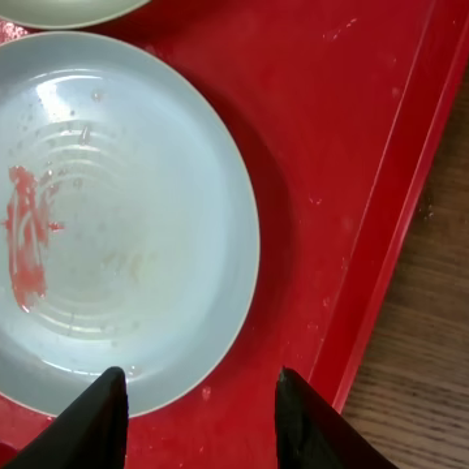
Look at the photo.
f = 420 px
What's the approach-axis offset to the pale blue round plate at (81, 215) from the fingertips? I need it in inches. Number only. 5.1
From the wrist camera view, is the pale blue round plate on the gripper's left side? yes
